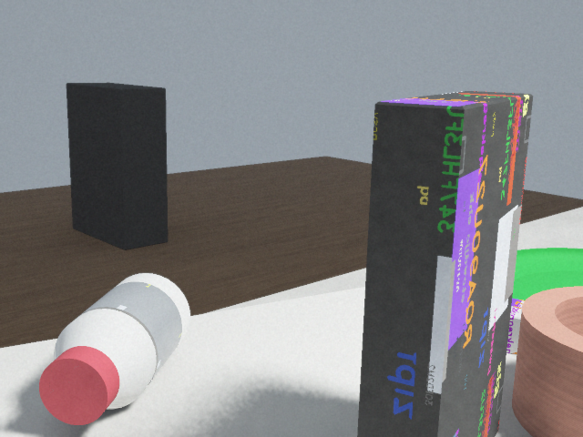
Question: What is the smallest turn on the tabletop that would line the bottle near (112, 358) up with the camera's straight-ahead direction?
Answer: 8°.

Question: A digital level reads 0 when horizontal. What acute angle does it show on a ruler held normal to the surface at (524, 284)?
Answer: 90°.

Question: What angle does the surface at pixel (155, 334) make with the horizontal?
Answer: 65°.

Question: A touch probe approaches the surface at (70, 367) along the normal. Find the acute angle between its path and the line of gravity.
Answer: 90°.

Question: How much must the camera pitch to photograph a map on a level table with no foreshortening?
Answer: 77°.

